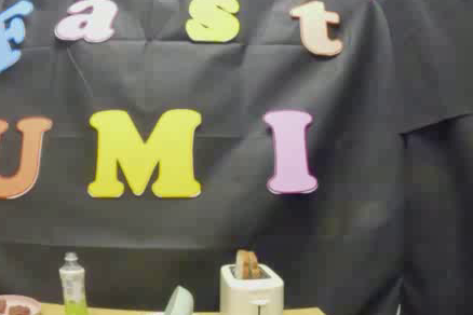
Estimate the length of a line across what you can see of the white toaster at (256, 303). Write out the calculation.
Physical size: about 13.2 cm
Edge pixels: (220, 303), (282, 303)
Size in the image = 282 - 220 = 62 px
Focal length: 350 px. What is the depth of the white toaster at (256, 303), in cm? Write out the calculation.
Distance = focal length * physical size / size in the image = 350 * 13.2 / 62 = 74.5 cm
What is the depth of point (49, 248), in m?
0.959
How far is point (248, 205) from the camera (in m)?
1.078
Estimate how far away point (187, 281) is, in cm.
103.2
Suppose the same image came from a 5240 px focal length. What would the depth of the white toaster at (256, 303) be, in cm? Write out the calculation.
Distance = focal length * physical size / size in the image = 5240 * 13.2 / 62 = 1115.6 cm
